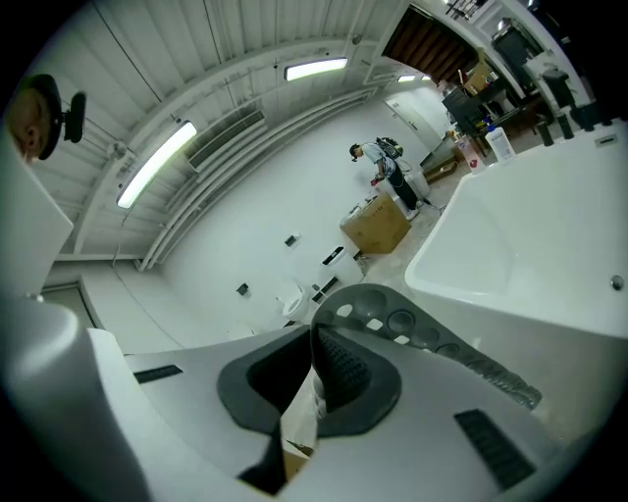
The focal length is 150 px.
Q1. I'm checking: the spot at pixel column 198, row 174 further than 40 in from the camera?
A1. yep

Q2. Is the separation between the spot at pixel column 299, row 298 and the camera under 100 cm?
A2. nope

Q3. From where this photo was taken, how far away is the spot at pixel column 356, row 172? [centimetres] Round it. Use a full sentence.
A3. Looking through the camera, the spot at pixel column 356, row 172 is about 259 cm away.

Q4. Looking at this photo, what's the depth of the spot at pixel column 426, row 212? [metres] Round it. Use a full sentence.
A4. Seen from the camera, the spot at pixel column 426, row 212 lies at a depth of 1.81 m.

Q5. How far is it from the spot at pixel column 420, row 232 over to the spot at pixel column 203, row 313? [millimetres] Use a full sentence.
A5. The Euclidean distance from the spot at pixel column 420, row 232 to the spot at pixel column 203, row 313 measures 3520 mm.

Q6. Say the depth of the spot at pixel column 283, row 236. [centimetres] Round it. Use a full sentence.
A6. From the lens, the spot at pixel column 283, row 236 is about 238 cm away.

